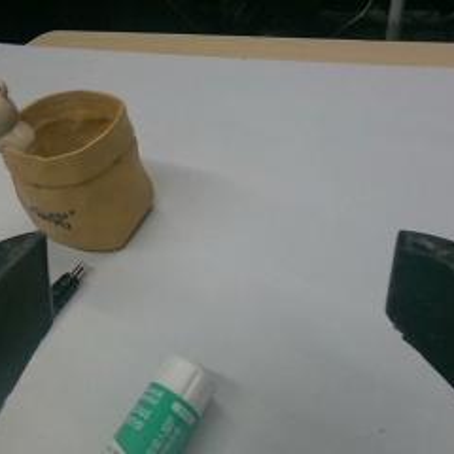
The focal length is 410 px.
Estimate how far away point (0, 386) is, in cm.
7.3
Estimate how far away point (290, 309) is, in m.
0.207
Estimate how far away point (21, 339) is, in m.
0.079
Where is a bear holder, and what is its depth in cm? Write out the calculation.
Position in the image: (65, 142)
Opposite edges: (15, 192), (128, 116)
Span in the image = sqrt((128 - 15)^2 + (192 - 116)^2) = 136 px
Physical span ≈ 8.2 cm
Depth = focal length * physical span / span in the image = 410 * 8.2 / 136 = 24.7 cm
